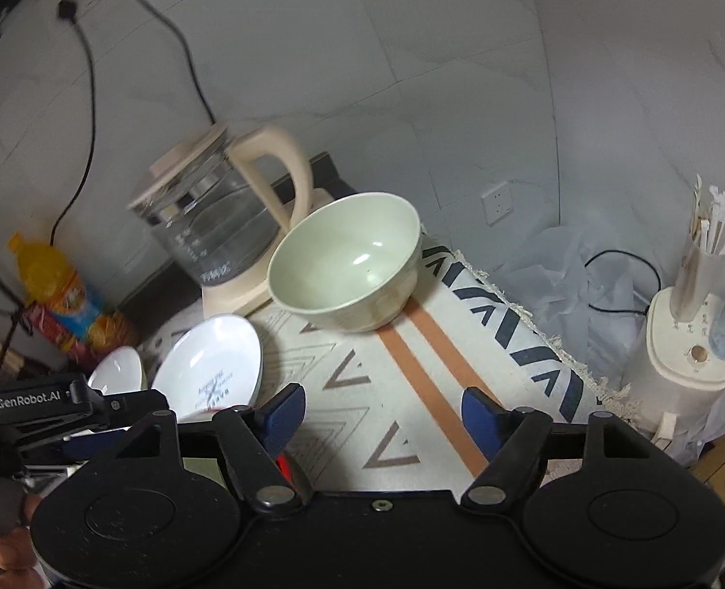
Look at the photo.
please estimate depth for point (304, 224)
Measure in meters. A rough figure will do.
about 0.36 m
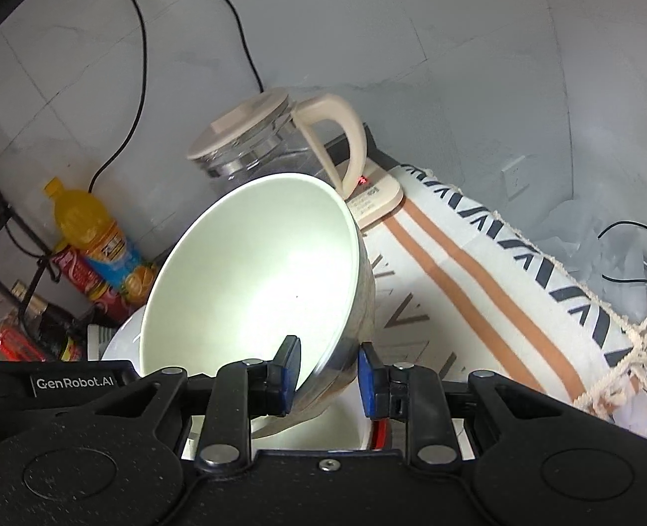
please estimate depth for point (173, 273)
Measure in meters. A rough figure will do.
about 0.20 m
